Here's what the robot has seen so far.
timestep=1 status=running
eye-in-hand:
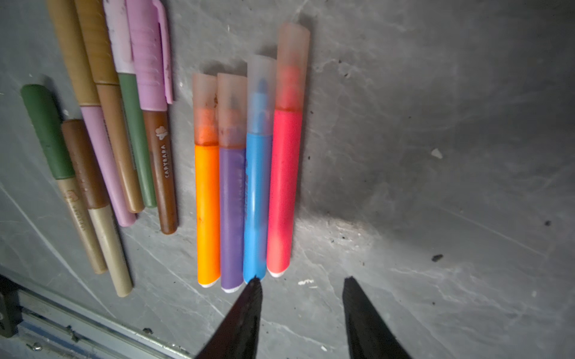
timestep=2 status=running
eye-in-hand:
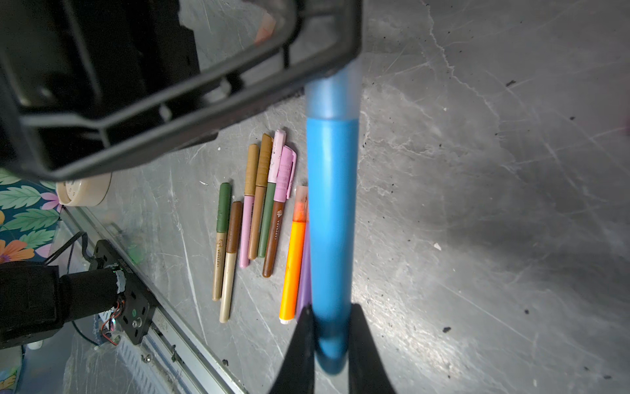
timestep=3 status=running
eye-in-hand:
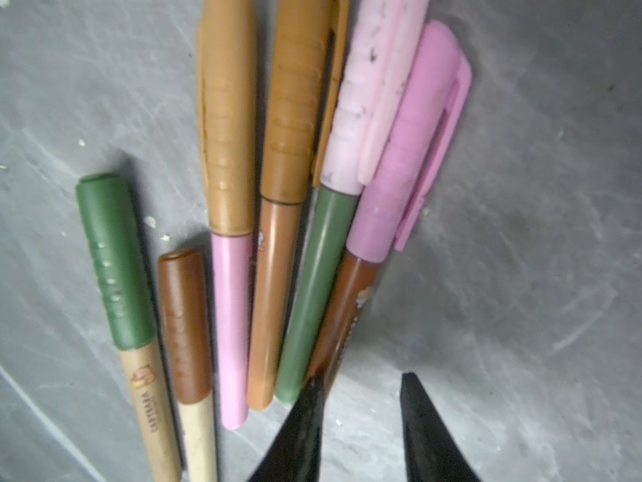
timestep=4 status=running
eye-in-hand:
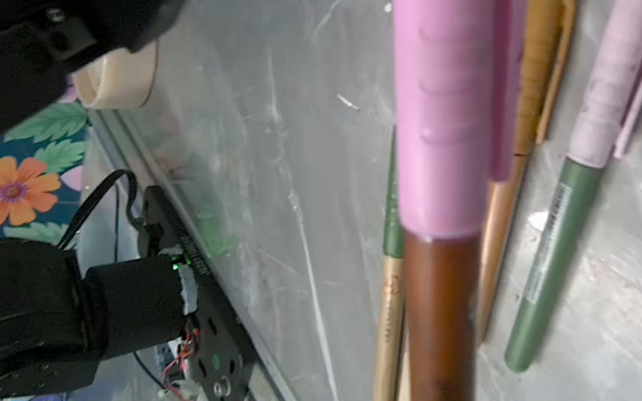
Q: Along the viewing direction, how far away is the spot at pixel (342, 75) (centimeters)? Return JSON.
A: {"estimate_cm": 26.3}
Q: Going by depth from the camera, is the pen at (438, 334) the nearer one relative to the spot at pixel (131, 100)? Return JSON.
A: {"estimate": true}
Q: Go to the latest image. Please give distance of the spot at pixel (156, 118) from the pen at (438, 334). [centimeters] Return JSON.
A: {"estimate_cm": 45.6}
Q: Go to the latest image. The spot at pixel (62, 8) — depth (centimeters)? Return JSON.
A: {"estimate_cm": 15.9}
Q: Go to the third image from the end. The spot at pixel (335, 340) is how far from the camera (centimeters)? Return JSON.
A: {"estimate_cm": 8.0}
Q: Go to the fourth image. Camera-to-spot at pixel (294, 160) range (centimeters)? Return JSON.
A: {"estimate_cm": 30.9}
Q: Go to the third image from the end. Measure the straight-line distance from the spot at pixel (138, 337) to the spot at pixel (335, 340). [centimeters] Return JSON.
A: {"estimate_cm": 40.9}
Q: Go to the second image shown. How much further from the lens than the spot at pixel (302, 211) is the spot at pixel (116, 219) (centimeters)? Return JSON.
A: {"estimate_cm": 17.9}
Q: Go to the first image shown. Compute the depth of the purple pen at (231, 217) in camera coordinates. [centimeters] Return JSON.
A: {"estimate_cm": 12.6}
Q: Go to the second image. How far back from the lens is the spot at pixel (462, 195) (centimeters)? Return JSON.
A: {"estimate_cm": 17.8}
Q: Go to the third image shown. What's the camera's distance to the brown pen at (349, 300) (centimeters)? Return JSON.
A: {"estimate_cm": 8.5}
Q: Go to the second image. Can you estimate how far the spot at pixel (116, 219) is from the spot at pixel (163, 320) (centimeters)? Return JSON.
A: {"estimate_cm": 21.5}
